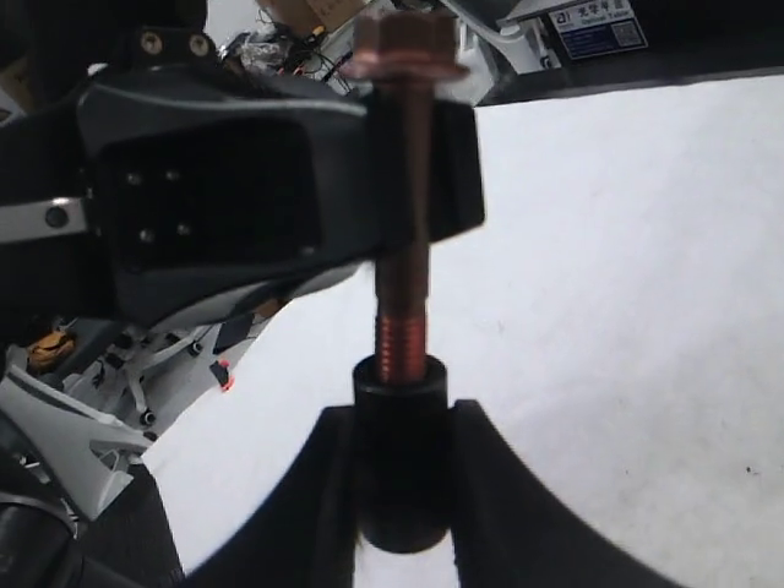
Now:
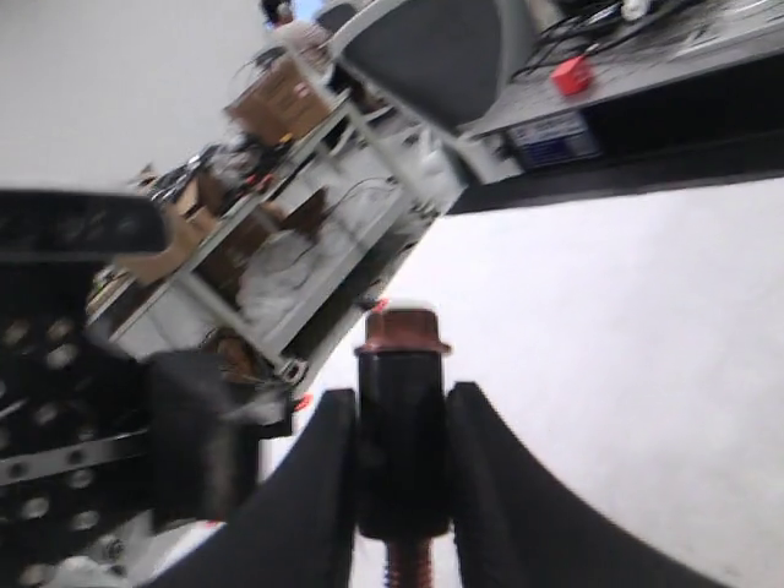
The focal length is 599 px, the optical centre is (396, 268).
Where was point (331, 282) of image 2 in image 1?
hidden
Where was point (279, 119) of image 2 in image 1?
[312, 10]
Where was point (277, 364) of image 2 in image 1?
hidden
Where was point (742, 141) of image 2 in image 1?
out of view
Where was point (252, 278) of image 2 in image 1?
hidden
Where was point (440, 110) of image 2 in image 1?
out of view
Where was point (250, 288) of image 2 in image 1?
hidden
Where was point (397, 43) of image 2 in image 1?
out of view
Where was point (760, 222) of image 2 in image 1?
out of view
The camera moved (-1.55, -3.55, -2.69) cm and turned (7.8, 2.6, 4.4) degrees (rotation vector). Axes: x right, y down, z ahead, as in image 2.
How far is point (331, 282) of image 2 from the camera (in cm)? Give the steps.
In image 1: hidden, so can't triangulate
Depth by eye ~ 236.7 cm
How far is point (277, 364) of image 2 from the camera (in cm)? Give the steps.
In image 1: hidden, so can't triangulate
Depth by eye ~ 220.4 cm
